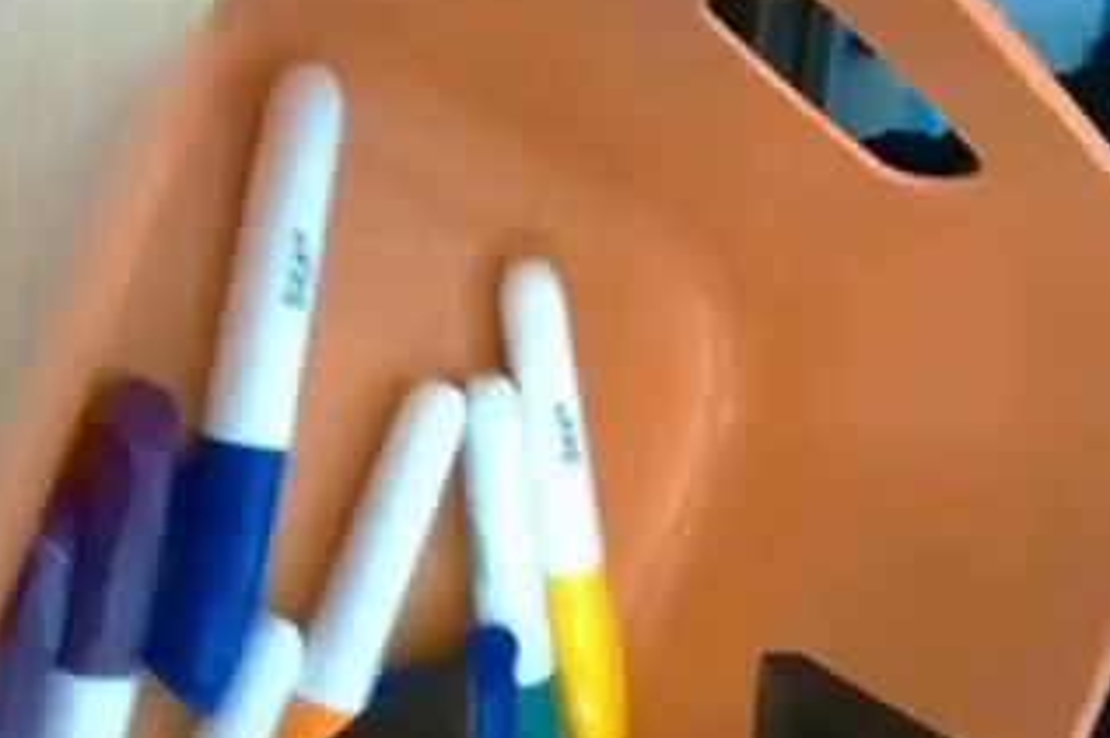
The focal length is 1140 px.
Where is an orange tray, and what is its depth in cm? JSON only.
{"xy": [891, 348], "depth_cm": 17.6}
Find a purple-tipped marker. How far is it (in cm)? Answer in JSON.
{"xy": [134, 435], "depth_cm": 14.7}
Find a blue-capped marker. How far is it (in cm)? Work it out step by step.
Position in the image: (236, 463)
Opposite edges: (190, 705), (306, 65)
Apparent size = sqrt((306 - 190)^2 + (705 - 65)^2) = 650 px
True size ≈ 8.7 cm
Depth = focal length * true size / apparent size = 1140 * 8.7 / 650 = 15.3 cm
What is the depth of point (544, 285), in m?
0.176
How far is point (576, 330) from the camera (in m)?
0.185
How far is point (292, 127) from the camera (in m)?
0.149
